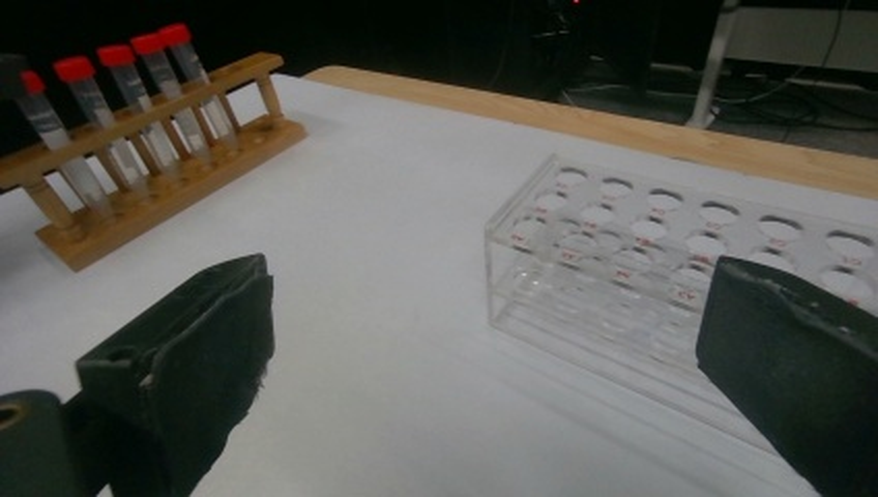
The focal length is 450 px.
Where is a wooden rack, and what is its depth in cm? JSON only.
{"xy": [81, 235], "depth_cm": 35.1}
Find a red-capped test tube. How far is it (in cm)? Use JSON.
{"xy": [75, 67], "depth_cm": 31.5}
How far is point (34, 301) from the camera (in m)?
0.328
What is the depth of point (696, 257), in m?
0.183
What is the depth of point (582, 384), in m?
0.226
